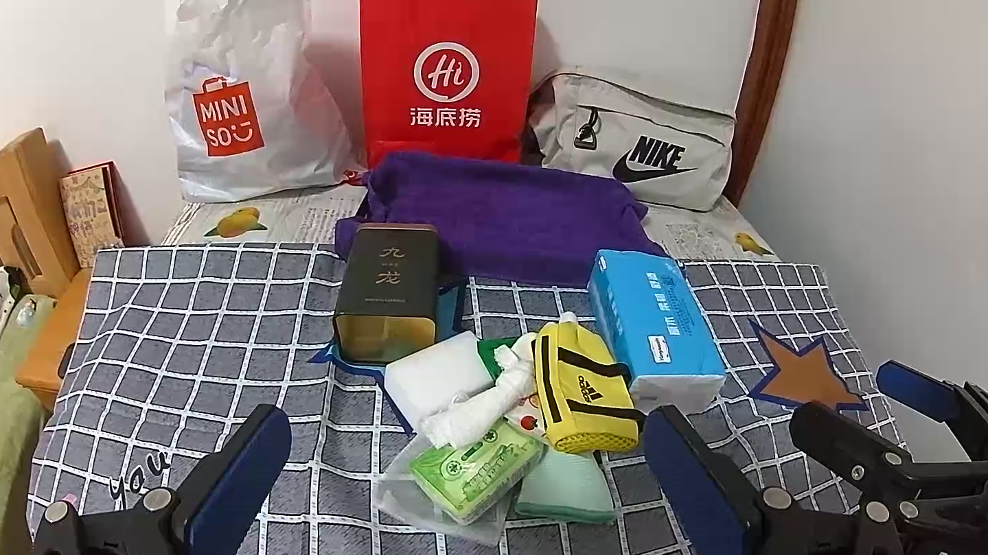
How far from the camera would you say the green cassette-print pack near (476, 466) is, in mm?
249 mm, roughly.
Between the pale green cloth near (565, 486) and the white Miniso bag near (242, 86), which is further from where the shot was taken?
It would be the white Miniso bag.
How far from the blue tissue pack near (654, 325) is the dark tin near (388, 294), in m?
Straight line: 0.215 m.
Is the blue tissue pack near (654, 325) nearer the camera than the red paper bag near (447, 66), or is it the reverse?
The blue tissue pack.
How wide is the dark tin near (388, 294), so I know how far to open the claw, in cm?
Looks like 7.9 cm.
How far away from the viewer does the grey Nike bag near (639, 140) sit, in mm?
Looks like 554 mm.
